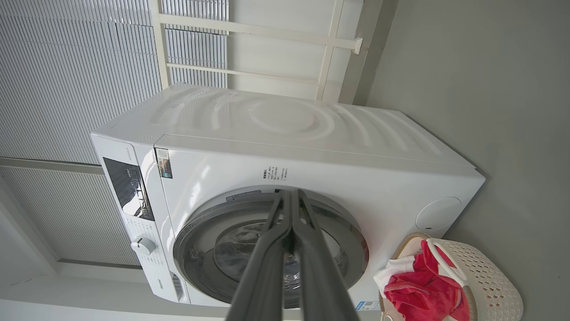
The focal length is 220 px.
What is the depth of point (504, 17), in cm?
44.0
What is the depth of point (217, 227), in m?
0.474
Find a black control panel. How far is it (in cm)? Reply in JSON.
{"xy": [129, 187], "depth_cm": 44.6}
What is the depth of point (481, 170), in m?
0.483
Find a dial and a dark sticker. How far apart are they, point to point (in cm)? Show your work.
Dial: pixel (143, 244), depth ≈ 53.0 cm
Dark sticker: pixel (164, 163), depth ≈ 41.2 cm
Difference across the image ≈ 22.5 cm
Depth difference = 53.0 - 41.2 = 11.8 cm
Straight-line distance = √(difference across the image² + depth difference²) = √(22.5² + 11.8²) = 25.4 cm
